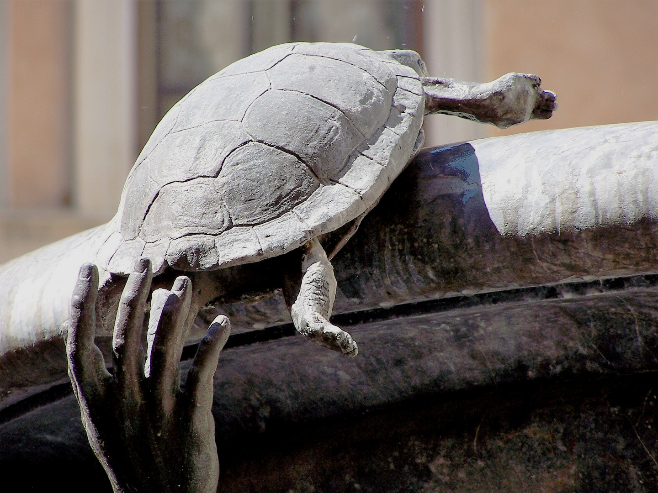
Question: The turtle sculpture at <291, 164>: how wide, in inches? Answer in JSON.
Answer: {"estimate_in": 8.1}

